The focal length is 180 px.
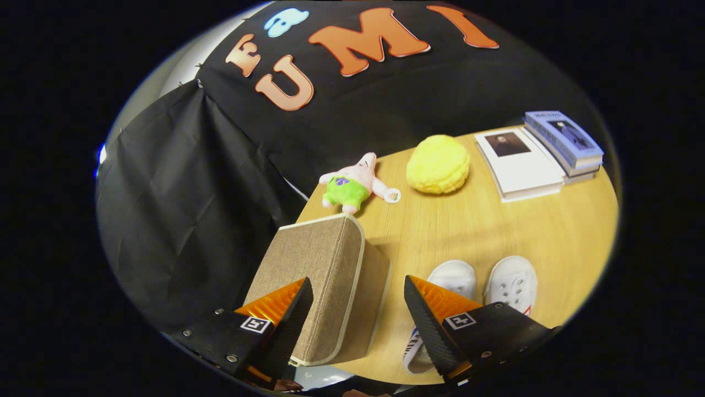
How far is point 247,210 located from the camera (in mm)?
969

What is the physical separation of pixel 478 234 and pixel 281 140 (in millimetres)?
1117

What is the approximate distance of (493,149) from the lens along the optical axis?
0.370 m

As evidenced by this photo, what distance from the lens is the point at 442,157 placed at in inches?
14.77

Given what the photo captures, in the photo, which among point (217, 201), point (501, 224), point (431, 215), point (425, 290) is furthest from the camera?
point (217, 201)

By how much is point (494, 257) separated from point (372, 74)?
0.762 metres

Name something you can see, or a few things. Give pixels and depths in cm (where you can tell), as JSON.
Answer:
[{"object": "tan fabric storage box", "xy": [322, 281], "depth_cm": 20.5}, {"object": "wooden table", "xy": [523, 237]}, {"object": "yellow round plush", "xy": [438, 164], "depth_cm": 37.6}, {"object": "white book", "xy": [518, 164]}]

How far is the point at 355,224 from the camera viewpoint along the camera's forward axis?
0.281 metres

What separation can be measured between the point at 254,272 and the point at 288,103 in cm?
109.5

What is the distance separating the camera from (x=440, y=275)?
0.252 metres

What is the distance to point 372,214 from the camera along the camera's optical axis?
20.98 inches

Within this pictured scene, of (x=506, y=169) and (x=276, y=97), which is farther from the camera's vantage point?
(x=276, y=97)

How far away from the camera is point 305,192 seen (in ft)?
4.340

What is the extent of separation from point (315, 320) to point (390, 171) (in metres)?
0.588

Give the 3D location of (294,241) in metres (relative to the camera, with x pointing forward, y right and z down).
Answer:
(0.300, -0.110, 0.071)

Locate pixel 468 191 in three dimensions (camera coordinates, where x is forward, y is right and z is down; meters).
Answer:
(0.382, 0.273, -0.042)

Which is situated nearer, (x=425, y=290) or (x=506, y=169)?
(x=425, y=290)

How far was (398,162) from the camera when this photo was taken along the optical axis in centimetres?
65.7
